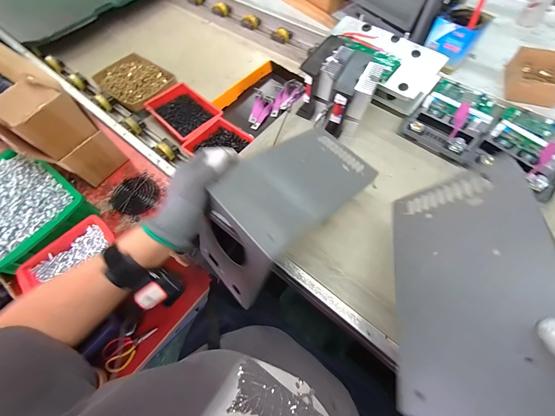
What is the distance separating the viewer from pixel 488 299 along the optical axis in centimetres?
24.7

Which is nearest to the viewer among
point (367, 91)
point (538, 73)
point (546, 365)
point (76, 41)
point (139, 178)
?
point (546, 365)

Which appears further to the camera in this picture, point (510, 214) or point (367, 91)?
point (367, 91)

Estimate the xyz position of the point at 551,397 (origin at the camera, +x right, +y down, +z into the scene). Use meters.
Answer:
(0.203, 0.140, 0.181)

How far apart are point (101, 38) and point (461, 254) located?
1.275 meters

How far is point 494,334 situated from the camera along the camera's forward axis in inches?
9.08

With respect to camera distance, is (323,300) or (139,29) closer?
(323,300)

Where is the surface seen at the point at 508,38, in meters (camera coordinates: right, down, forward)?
(0.676, -0.497, 0.718)

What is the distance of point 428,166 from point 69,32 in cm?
121.8

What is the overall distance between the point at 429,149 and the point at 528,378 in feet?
1.505

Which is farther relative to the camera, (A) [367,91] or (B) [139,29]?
(B) [139,29]

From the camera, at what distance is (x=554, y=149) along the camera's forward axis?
423mm

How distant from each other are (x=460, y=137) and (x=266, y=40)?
27.56 inches

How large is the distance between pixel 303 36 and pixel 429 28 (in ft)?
1.187

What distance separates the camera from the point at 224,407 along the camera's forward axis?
0.215 metres

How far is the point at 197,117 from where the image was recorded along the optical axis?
0.677 m

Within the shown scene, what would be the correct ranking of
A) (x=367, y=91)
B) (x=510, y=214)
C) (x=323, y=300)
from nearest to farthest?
(x=510, y=214) → (x=323, y=300) → (x=367, y=91)

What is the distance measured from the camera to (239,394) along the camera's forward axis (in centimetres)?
22.7

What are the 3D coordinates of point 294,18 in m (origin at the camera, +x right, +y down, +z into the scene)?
(0.057, -0.626, 0.812)

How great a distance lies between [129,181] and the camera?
0.531 meters

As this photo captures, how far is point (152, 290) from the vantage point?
1.057 feet

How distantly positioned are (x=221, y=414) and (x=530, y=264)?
31.0cm

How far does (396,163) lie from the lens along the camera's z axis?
539mm
